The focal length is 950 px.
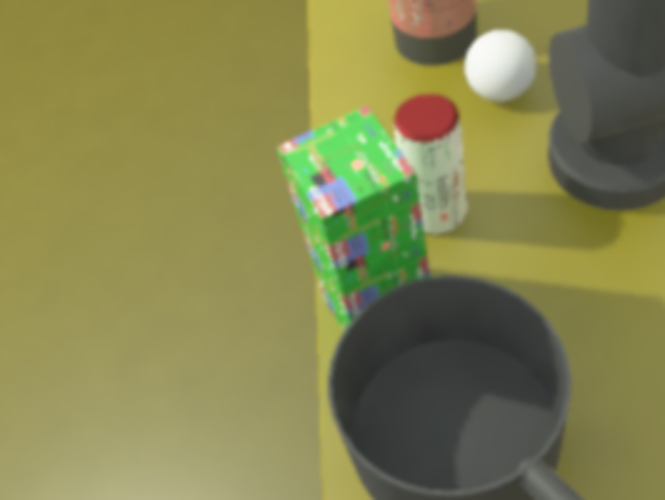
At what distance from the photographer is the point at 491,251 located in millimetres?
834

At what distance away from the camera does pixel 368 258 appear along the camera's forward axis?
68.1 centimetres

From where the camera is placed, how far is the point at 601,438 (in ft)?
2.375

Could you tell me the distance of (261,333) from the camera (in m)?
1.532

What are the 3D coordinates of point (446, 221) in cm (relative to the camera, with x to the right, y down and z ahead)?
(10.0, -2.5, 83.4)

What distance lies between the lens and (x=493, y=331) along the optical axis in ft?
2.479

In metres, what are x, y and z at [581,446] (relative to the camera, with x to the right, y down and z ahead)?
(0.189, 0.149, 0.723)

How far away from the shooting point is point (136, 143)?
5.945 ft

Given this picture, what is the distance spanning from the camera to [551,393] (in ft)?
2.405

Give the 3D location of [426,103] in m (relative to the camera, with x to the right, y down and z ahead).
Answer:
(0.076, -0.118, 0.763)

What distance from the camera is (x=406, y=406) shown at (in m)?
0.759

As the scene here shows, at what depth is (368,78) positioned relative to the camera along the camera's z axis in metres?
0.974
